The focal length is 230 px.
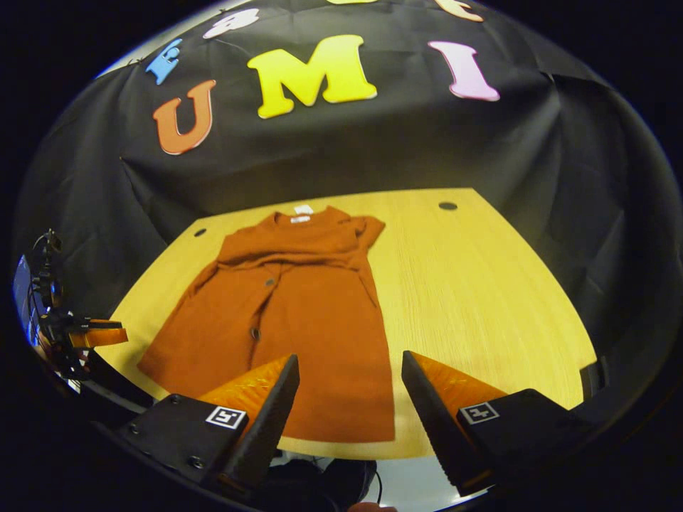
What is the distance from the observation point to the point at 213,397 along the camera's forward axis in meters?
0.08

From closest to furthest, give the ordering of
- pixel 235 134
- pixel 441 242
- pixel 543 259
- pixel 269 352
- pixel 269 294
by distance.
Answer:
pixel 269 352 < pixel 269 294 < pixel 441 242 < pixel 235 134 < pixel 543 259

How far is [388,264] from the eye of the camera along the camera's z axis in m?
0.42

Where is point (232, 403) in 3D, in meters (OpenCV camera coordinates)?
(-0.052, 0.078, 0.077)

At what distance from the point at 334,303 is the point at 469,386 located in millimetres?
280

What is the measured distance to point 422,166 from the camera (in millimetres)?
641

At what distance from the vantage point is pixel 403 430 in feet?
0.55

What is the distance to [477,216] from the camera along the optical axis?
508 millimetres

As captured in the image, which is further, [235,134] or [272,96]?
[235,134]

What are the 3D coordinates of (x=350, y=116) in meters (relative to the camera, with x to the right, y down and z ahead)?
(0.022, -0.457, 0.546)

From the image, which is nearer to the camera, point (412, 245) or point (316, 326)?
point (316, 326)

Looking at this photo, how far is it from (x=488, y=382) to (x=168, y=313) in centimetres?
58.7

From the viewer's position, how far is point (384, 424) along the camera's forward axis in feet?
0.59

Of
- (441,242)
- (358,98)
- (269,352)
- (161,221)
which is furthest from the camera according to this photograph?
(161,221)

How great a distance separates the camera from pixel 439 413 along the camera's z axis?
0.07 meters

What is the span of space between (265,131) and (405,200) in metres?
0.50

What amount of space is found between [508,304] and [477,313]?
0.197 feet

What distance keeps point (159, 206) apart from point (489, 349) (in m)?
1.21

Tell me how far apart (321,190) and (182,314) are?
0.58m

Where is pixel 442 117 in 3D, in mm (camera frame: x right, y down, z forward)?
(292, -469, 512)

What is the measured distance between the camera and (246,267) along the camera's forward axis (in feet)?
1.55

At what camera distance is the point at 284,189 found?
2.416 feet

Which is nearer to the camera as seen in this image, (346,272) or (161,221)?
(346,272)
